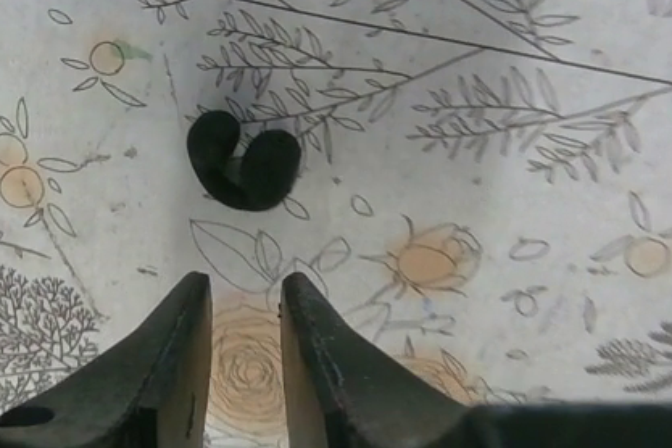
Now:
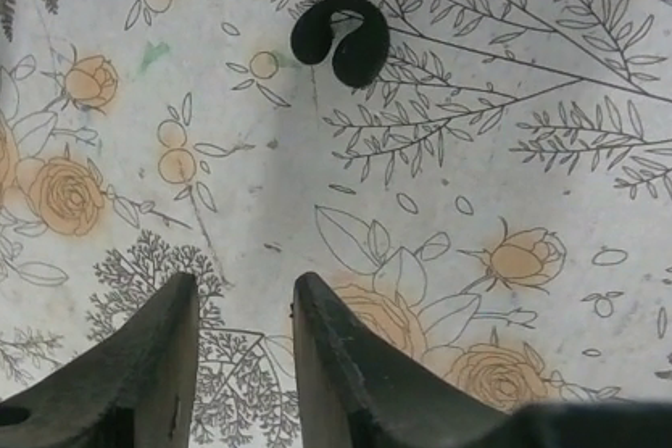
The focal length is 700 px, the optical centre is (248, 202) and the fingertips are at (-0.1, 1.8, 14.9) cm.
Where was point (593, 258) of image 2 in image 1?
[511, 252]
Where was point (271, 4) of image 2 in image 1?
out of view
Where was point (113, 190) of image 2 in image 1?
out of view
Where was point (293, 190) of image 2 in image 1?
[161, 204]
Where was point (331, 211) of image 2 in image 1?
[209, 225]
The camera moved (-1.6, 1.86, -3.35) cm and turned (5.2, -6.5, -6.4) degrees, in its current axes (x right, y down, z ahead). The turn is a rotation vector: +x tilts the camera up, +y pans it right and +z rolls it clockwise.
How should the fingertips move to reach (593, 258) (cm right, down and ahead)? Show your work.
Same point in image 1: (511, 252)
Lens distortion: small
With the camera's turn undone = (511, 252) rotated by (-5.2, 6.5, 6.4) degrees = (599, 356)
Parallax in y = 356 − 258 = 98 px
Pixels from centre = 356 − 202 = 154 px
Depth = (focal length × move down − pixels from centre × move ahead) / parallax = (700 × 1.86 − 154 × (-3.35)) / 98 = (1302 − (-515.9)) / 98 = 1817.9 / 98 = 18.6 cm
Right of the camera = (x − centre x) × depth / focal length = (593 − 248) × 18.6 / 700 = 9.2 cm
Down from the camera = (y − centre y) × depth / focal length = (258 − 202) × 18.6 / 700 = 1.5 cm
From the fingertips = (right, down, depth) − fingertips = (9.2, 1.5, 18.6) − (-0.1, 1.8, 14.9) = (9.3, -0.3, 3.7) cm
If I closed now, would that point be between the fingertips? no
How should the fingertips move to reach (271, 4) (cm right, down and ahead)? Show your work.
Same point in image 1: out of view, so can't triangulate
Depth by eye ≈ 20.0 cm
Right of the camera = (x − centre x) × depth / focal length = (271 − 248) × 20.0 / 700 = 0.7 cm
Down from the camera = (y − centre y) × depth / focal length = (4 − 202) × 20.0 / 700 = -5.7 cm
From the fingertips = (right, down, depth) − fingertips = (0.7, -5.7, 20.0) − (-0.1, 1.8, 14.9) = (0.8, -7.5, 5.1) cm
If I closed now, would that point be between the fingertips? no
